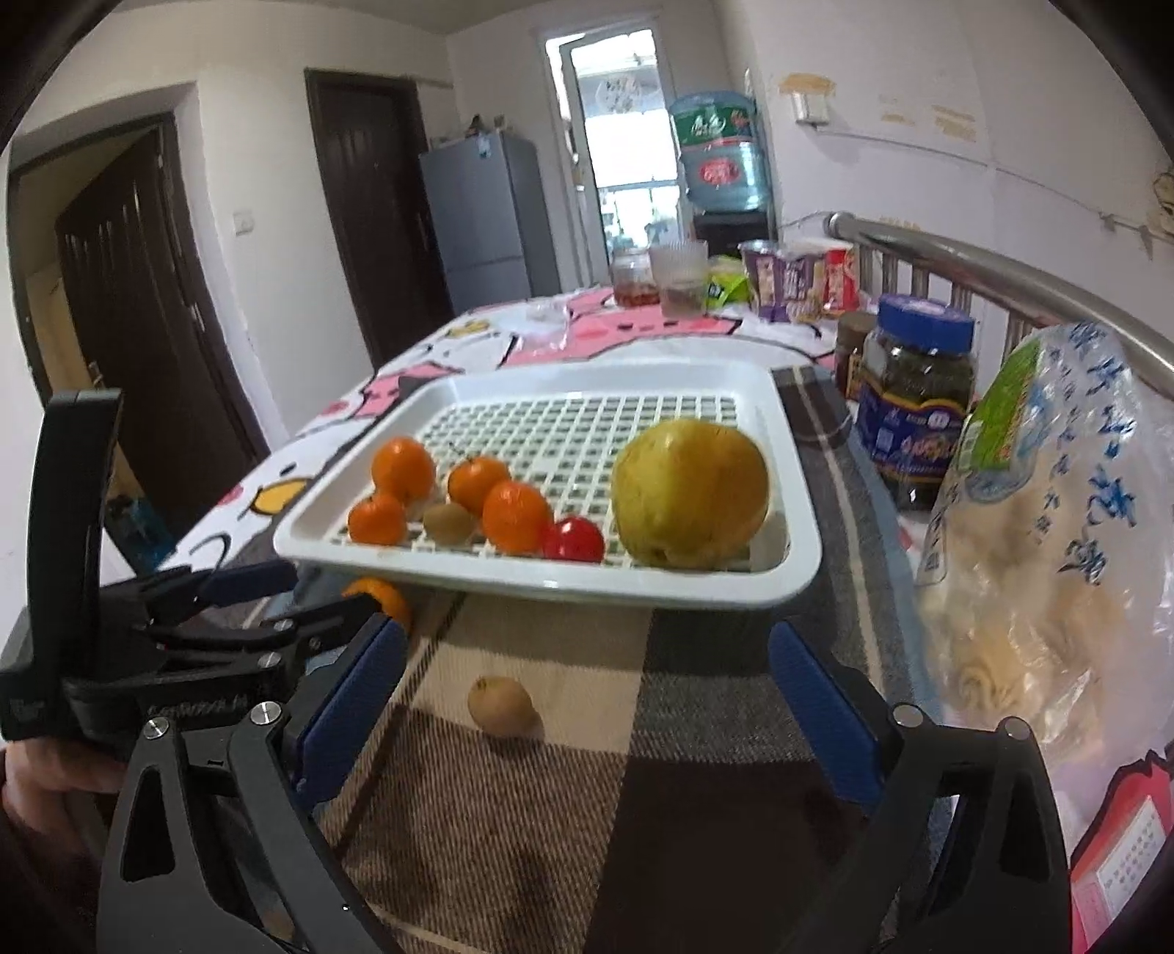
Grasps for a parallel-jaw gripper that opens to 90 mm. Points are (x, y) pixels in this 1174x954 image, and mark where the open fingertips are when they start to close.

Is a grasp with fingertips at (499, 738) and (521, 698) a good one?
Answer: No

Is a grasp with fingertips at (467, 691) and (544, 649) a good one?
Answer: No

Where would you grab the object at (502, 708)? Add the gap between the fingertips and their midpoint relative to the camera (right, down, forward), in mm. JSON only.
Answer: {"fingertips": [[459, 745], [555, 687]], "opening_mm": 46, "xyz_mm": [-30, 91, 162]}

